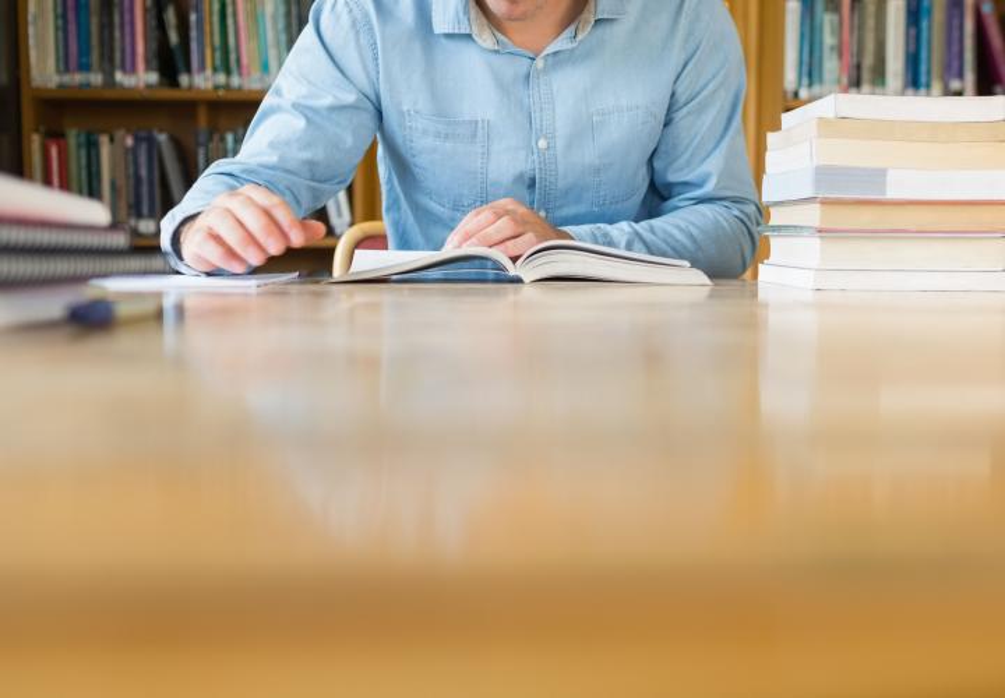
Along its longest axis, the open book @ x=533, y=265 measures 0.4 meters.
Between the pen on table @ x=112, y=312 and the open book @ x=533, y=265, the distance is 0.6 meters.
